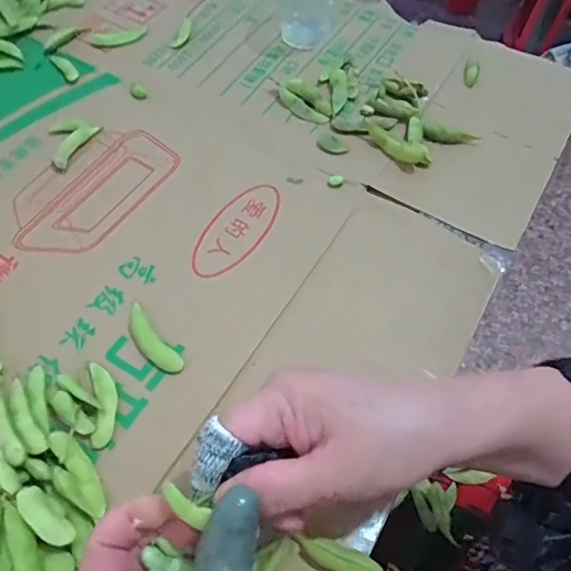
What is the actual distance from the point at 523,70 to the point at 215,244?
35.1 cm

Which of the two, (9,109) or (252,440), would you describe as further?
(9,109)

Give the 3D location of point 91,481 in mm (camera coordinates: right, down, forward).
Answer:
(-108, 109, 290)

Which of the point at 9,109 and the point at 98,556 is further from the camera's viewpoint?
the point at 9,109

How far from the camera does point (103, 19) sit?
0.52m

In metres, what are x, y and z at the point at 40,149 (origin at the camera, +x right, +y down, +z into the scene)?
(-0.198, -0.109, 0.426)

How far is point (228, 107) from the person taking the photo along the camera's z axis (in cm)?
45.8

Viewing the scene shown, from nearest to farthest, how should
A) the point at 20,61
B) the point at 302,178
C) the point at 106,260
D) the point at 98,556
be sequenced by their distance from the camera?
1. the point at 98,556
2. the point at 106,260
3. the point at 302,178
4. the point at 20,61

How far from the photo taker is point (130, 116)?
452 mm

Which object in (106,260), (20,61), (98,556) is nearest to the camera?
(98,556)

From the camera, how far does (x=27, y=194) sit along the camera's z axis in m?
0.40

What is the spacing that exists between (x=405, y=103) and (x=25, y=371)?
1.162 ft

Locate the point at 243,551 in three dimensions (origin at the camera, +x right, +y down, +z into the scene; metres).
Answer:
(-0.017, 0.106, 0.209)

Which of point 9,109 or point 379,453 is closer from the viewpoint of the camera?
point 379,453

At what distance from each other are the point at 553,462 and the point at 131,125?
1.278 ft

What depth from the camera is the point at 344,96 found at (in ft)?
1.50

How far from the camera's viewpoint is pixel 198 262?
0.37m

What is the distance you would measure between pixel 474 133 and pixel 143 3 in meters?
0.35

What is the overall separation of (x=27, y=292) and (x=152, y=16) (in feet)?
1.05

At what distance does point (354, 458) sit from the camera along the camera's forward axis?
22.5cm

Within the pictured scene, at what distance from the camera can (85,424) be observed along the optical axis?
305 millimetres

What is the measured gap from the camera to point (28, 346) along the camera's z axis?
337 mm

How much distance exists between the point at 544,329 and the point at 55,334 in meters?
1.08
